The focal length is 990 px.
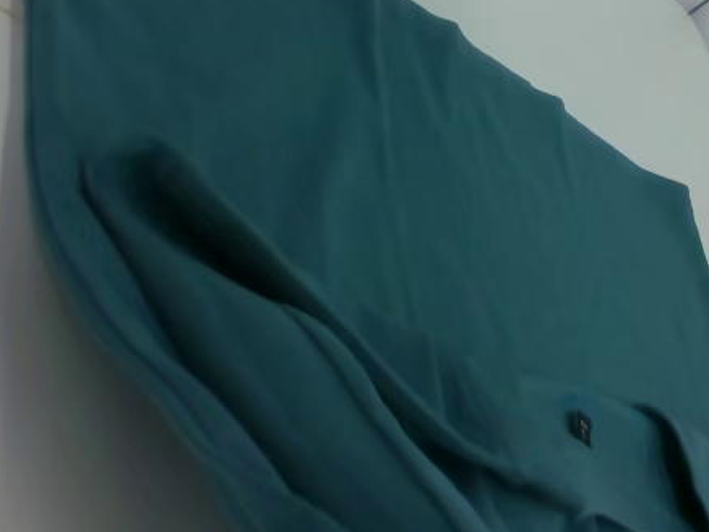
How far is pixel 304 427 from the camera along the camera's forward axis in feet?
0.961

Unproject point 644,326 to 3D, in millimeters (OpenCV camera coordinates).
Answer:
(163, 34, 562)

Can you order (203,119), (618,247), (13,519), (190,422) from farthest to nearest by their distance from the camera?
(618,247)
(203,119)
(190,422)
(13,519)

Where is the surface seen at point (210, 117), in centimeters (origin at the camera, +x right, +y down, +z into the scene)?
(-5.2, -5.4, 35.4)

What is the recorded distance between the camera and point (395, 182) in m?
0.432

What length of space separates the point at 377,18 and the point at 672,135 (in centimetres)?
40.4

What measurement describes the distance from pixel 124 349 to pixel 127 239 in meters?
0.037

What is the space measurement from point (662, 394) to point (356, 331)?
0.811 feet

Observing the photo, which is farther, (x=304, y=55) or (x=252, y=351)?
(x=304, y=55)

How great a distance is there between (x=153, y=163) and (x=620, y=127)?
0.493 metres

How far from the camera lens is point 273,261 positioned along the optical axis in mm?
330

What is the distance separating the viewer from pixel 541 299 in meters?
0.482

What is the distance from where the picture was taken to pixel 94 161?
293mm

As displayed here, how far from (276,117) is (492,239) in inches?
5.45

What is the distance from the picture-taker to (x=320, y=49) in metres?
0.440

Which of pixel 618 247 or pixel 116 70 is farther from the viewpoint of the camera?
pixel 618 247

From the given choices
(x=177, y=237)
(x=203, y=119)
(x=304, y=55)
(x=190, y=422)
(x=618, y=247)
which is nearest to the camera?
(x=190, y=422)

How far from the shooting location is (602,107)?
0.717 meters

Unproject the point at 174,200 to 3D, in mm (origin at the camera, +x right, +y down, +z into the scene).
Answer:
(-57, -21, 312)

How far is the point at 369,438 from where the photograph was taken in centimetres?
30.4

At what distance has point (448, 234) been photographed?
445mm

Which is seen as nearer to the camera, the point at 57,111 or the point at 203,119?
the point at 57,111

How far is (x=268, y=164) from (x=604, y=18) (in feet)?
1.835
